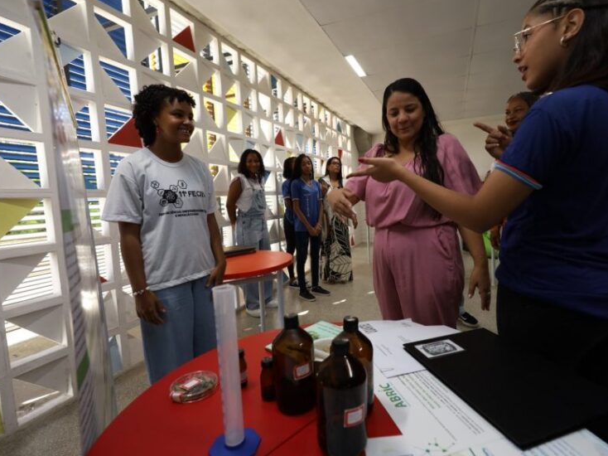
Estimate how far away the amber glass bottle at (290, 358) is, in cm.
62.1
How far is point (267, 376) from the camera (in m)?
0.67
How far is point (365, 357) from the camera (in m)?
0.63
